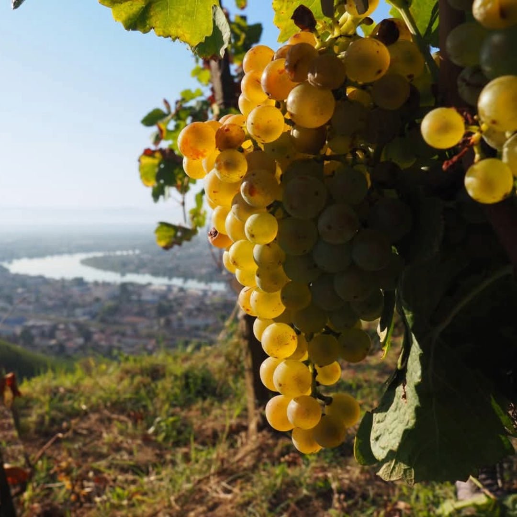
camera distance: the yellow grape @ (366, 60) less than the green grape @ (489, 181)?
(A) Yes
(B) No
B
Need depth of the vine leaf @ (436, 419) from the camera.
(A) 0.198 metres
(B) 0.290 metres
B
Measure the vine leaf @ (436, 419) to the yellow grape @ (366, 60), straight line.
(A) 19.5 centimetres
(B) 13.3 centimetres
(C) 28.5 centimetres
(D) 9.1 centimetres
B
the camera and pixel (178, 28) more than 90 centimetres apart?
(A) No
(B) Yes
A
